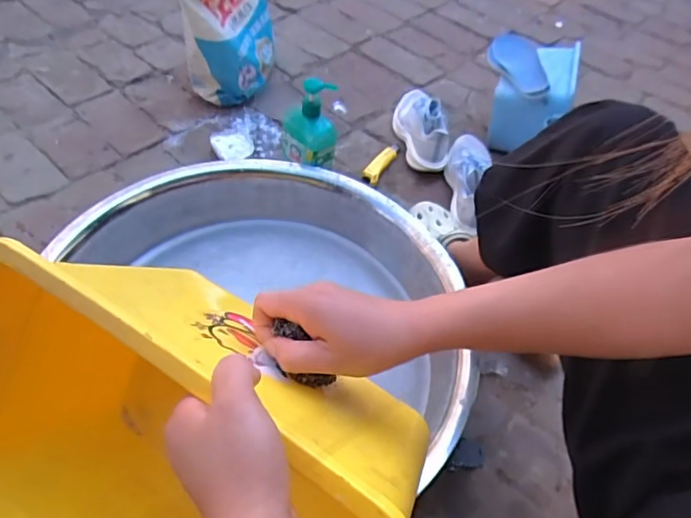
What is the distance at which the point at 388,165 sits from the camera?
114.3cm

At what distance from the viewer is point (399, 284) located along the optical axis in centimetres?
87.4

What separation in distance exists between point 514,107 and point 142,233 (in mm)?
796

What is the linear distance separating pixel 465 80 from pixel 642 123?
1013 millimetres

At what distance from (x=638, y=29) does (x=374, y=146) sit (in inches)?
43.17

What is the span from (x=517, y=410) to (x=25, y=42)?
1511mm

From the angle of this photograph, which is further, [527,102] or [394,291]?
[527,102]

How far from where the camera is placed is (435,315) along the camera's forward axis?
0.383 metres

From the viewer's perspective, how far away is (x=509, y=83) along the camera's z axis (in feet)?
3.589

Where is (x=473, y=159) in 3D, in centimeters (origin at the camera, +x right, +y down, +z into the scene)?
(25.3, -19.7, 103.7)

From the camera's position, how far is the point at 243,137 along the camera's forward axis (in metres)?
1.172

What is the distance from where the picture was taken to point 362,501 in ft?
0.919

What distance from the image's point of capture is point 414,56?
57.45 inches

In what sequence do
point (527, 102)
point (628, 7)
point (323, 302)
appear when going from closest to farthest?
point (323, 302) → point (527, 102) → point (628, 7)

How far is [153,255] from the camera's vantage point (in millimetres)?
870

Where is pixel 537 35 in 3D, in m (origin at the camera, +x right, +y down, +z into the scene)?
(0.579, -0.676, 1.586)

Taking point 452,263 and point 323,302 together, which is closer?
point 323,302

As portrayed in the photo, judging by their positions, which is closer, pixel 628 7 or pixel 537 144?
pixel 537 144

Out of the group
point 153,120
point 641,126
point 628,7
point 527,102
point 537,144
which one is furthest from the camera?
point 628,7

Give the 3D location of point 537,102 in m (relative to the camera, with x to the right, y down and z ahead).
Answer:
(0.395, -0.324, 1.083)

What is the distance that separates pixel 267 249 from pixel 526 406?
0.504m

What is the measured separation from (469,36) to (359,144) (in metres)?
0.651

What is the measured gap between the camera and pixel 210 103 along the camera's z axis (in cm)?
124.6
